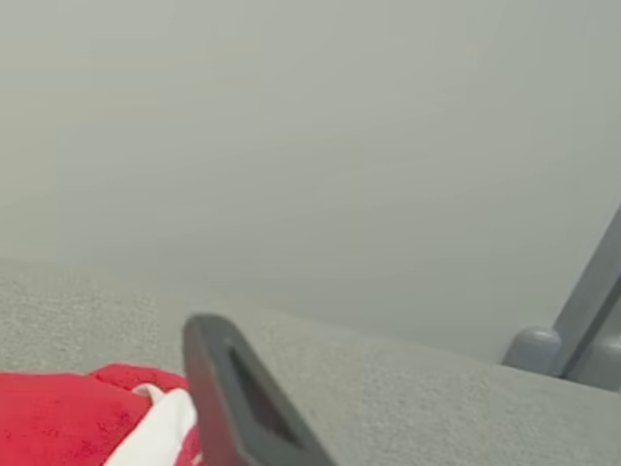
how far is it pixel <303, 365> to pixel <196, 32>
(Unit: inches) Just the number. 14.3
Does pixel <591, 202> sit beyond the 60 in mark from the camera? (yes/no) no
Find which of pixel <31, 412> and pixel <303, 365> lies farther from the camera. pixel <303, 365>
hey which is further back, pixel <196, 32> or pixel <74, 397> pixel <196, 32>
How far apart are pixel <36, 112> and pixel <74, 397> in real space, point to point? (Unit: inches) Just the number. 22.2
